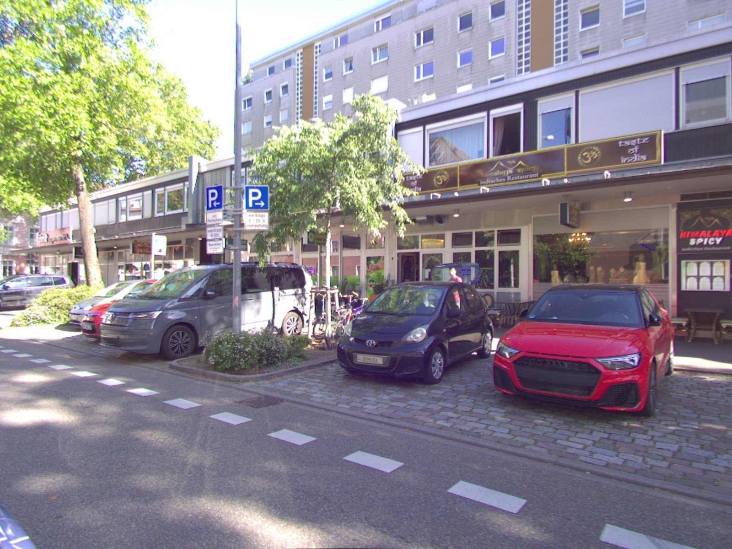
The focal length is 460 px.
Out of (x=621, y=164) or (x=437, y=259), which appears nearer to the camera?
(x=621, y=164)

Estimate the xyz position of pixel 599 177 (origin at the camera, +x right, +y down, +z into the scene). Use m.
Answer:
(6.20, -2.51, 12.46)

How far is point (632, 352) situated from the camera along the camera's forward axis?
195 inches

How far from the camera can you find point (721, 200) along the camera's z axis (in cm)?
1102

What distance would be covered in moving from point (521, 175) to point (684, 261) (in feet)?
14.1

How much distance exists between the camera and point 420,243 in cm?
1565

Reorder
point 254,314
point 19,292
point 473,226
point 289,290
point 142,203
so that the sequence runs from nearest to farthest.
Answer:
1. point 254,314
2. point 289,290
3. point 473,226
4. point 19,292
5. point 142,203

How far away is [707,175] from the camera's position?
32.0 ft

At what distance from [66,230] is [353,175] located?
3304cm

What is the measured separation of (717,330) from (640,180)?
356 cm

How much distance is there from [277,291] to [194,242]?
47.9 feet

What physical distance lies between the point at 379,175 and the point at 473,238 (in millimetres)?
5047

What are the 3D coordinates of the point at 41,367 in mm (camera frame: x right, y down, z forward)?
(-5916, 1641, 8042)

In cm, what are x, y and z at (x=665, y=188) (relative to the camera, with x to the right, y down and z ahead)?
(723, -202, 1141)

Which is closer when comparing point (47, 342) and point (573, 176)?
point (47, 342)

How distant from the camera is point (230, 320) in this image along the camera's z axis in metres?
9.67

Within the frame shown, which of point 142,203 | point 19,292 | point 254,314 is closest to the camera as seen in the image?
point 254,314

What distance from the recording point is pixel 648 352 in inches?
199

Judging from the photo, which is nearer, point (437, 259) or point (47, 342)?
point (47, 342)

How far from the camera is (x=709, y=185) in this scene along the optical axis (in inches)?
424

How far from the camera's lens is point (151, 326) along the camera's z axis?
8.30 m

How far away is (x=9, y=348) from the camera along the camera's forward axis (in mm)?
10403

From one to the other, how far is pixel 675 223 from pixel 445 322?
26.3 feet
